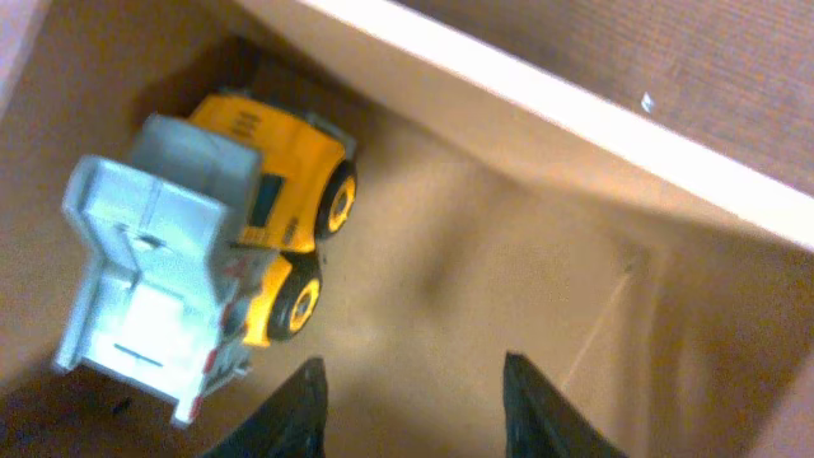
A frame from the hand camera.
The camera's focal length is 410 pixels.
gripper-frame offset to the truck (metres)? left 0.052 / up 0.030 / forward 0.023
